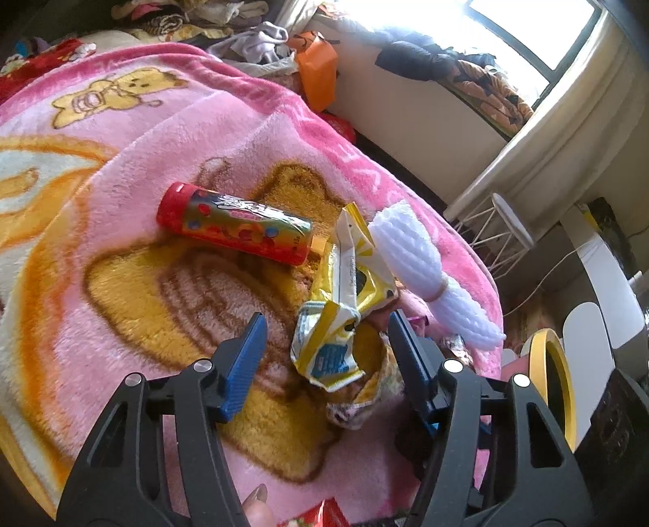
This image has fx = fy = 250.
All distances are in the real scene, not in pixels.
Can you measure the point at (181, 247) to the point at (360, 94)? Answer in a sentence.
I'd say 1.499 m.
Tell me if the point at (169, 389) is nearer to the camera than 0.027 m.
Nope.
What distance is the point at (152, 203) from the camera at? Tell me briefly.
0.133 m or so.
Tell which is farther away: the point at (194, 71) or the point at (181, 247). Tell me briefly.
the point at (194, 71)
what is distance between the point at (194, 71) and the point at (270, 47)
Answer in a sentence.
It comes to 0.947 m.
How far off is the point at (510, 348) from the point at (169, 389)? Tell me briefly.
Just about 1.202 m.
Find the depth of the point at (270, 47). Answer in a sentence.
It's 0.873 m away.
